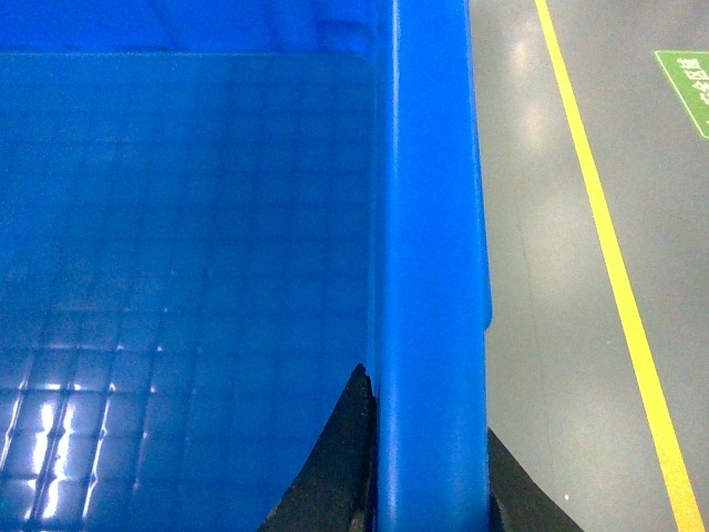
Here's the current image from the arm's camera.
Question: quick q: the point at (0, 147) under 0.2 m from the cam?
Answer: No.

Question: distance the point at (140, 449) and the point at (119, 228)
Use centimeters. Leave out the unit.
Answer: 12

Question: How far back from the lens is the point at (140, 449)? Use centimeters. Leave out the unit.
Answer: 21

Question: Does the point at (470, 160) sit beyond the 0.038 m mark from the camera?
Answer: Yes.

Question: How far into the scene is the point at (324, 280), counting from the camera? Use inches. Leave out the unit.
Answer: 9

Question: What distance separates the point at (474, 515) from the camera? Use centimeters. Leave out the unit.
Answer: 6

